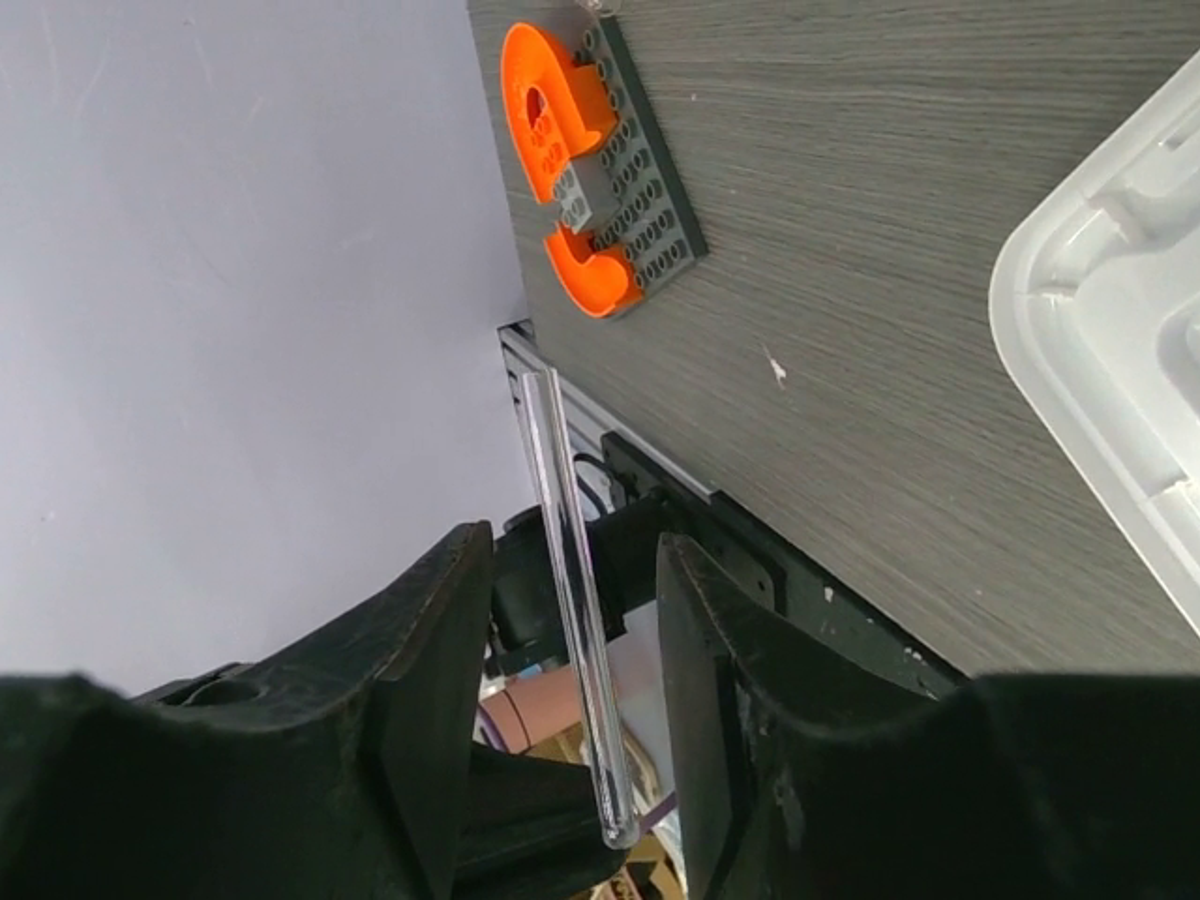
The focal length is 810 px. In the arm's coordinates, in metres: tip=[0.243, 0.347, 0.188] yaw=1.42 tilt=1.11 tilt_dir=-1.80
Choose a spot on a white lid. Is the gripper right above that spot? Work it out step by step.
White lid: pixel (1185, 282)
Where the gripper would land: (1168, 308)
Offset right in the image ≈ -0.001 m
Offset up in the image ≈ 0.007 m
Image right, in the arm's axes = (cos(yaw), sin(yaw)) = (cos(1.42), sin(1.42)) = (0.150, 0.989)
Image up, in the arm's axes = (-sin(yaw), cos(yaw)) = (-0.989, 0.150)
Move = offset right × image right + offset up × image up = -0.001 × (0.150, 0.989) + 0.007 × (-0.989, 0.150) = (-0.007, 0.000) m
Target = tip + move = (0.243, 0.347) + (-0.007, 0.000) = (0.236, 0.347) m
Length of the move = √((-0.007)² + 0.000²) = 0.007 m
Lined up (within 0.02 m)? 0.007 < 0.02, so yes
